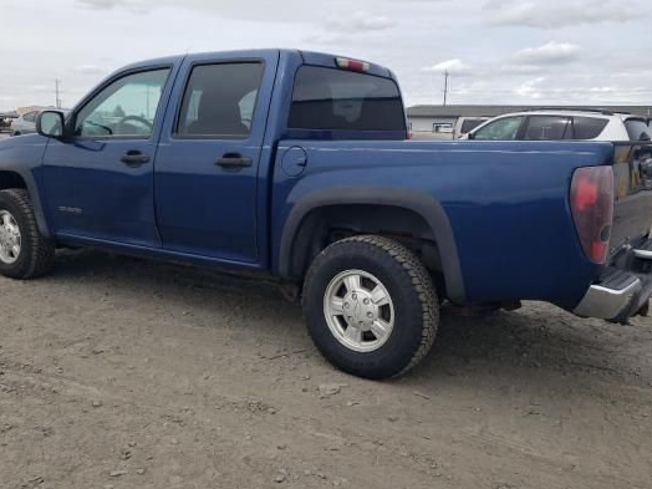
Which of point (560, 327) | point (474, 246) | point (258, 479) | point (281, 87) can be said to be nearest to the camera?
point (258, 479)

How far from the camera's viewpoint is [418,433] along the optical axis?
308cm

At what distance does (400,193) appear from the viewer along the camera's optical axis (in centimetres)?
338

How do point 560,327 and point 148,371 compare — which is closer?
point 148,371

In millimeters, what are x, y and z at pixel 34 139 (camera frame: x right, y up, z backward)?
(-2424, 870, -5275)

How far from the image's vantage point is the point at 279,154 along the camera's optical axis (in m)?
3.83

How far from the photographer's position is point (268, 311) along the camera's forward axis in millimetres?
4861

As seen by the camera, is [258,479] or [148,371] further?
[148,371]

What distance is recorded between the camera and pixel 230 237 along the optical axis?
410cm

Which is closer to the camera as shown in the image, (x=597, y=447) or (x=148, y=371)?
(x=597, y=447)

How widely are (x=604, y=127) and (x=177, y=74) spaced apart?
23.7 ft

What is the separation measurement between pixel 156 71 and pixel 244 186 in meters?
1.33

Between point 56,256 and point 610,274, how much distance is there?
16.9ft

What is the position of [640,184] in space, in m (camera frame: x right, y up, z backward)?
(1.83, 0.35, -3.67)

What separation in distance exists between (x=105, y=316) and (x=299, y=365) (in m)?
1.67

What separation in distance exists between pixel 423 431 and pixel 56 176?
3544 mm

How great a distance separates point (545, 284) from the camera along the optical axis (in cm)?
312

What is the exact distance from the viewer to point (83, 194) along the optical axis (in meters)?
4.86

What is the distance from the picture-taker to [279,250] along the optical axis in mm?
3890

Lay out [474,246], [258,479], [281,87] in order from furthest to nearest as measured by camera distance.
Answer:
[281,87], [474,246], [258,479]

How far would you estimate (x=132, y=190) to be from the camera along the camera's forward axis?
4516mm

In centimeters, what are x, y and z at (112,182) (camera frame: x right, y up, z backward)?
(-156, 45, -463)

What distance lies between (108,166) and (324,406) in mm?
2484
